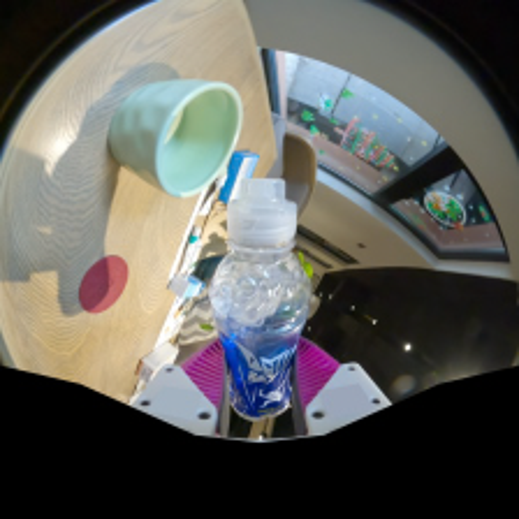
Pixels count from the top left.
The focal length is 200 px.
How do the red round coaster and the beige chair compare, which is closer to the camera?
red round coaster
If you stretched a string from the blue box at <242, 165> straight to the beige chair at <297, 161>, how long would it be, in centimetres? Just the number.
105.1
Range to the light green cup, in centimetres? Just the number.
17.6
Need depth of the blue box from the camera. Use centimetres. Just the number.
34.4
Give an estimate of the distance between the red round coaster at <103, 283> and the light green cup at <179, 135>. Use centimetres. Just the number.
20.2
